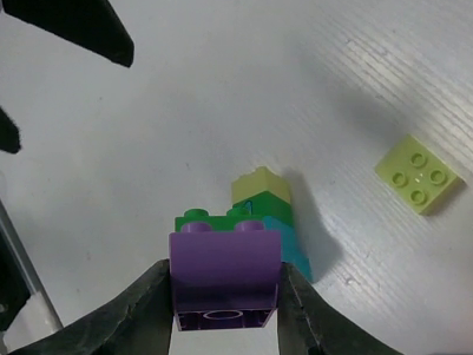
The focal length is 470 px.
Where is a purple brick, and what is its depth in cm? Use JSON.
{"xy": [224, 271], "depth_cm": 13.3}
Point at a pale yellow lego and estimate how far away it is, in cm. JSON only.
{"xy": [261, 181], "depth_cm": 32.5}
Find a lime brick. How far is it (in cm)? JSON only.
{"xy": [411, 169], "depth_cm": 27.8}
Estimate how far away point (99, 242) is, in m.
0.473
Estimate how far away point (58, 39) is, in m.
0.544
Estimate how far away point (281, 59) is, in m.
0.358
